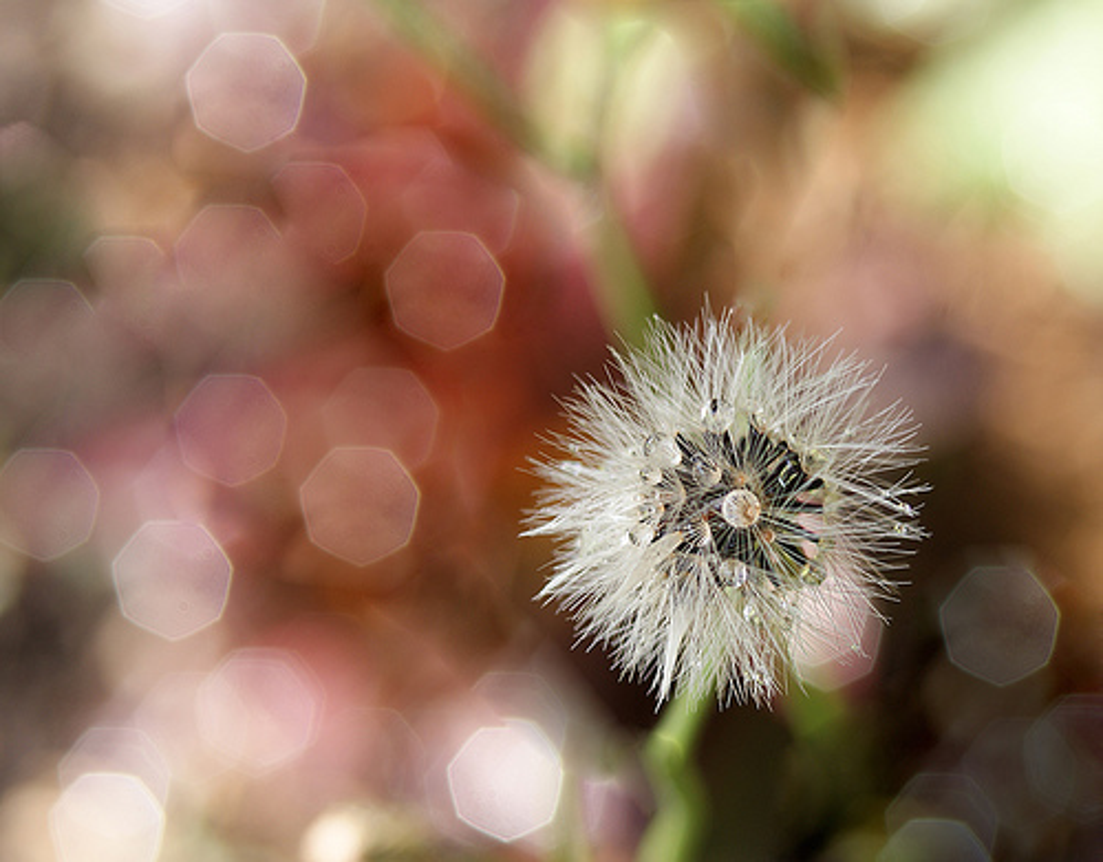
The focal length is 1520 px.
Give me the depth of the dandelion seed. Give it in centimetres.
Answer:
~9.1 centimetres
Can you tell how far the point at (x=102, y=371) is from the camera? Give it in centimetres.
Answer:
~13.0 centimetres
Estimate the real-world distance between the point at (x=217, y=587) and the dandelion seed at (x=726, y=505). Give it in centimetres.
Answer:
~5.3 centimetres
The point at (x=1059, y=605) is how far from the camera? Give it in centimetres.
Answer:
~11.7 centimetres
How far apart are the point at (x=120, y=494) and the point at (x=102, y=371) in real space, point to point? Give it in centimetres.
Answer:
~1.1 centimetres
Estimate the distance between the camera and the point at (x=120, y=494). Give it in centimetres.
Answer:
~12.9 centimetres
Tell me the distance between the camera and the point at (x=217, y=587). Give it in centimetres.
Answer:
~12.7 centimetres
